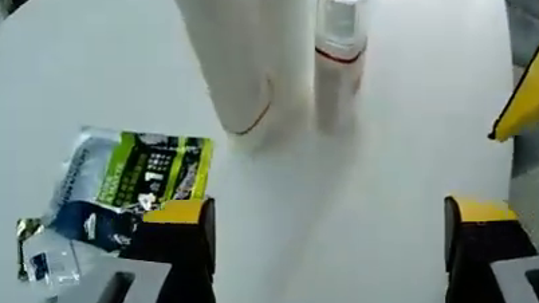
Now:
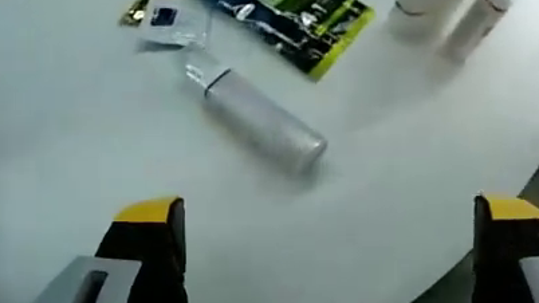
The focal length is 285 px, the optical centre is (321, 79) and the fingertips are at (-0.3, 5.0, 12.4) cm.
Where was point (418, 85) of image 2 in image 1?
[312, 190]
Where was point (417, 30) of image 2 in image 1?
[273, 127]
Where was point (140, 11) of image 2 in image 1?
[23, 264]
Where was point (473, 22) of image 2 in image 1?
[330, 89]
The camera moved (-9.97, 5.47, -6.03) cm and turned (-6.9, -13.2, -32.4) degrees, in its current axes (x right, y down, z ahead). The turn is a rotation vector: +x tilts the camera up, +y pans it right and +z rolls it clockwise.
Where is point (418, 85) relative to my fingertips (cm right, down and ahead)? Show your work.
Match in image 1: (312, 190)
Lens distortion: too large to triangulate
Depth by eye ≈ 25.5 cm
Right of the camera ≈ 9.2 cm
Down from the camera ≈ 0.5 cm
From the fingertips = (right, down, depth) − fingertips = (9.2, 0.5, 25.5) − (-0.3, 5.0, 12.4) = (9.5, -4.5, 13.1) cm
If I closed now, would that point be between the fingertips? no
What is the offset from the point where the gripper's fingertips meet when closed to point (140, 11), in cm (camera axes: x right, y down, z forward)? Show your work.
Match in image 1: (23, 264)
Lens distortion: too large to triangulate
Depth by eye ≈ 22.8 cm
Right of the camera ≈ -17.5 cm
Down from the camera ≈ -6.6 cm
From the fingertips = (right, down, depth) − fingertips = (-17.5, -6.6, 22.8) − (-0.3, 5.0, 12.4) = (-17.2, -11.6, 10.4) cm
If I closed now, would that point be between the fingertips? no
